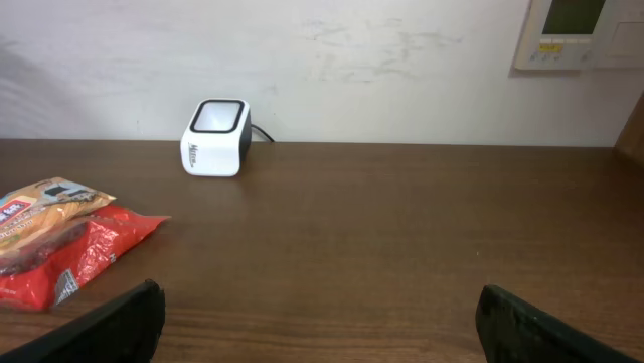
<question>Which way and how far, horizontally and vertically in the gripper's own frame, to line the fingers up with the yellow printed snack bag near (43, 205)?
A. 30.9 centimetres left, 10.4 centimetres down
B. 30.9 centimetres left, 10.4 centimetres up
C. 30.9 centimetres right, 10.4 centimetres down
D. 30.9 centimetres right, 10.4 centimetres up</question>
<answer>A.</answer>
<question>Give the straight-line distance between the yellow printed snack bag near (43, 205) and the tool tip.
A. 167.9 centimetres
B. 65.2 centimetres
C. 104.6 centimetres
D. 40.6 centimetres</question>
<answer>D.</answer>
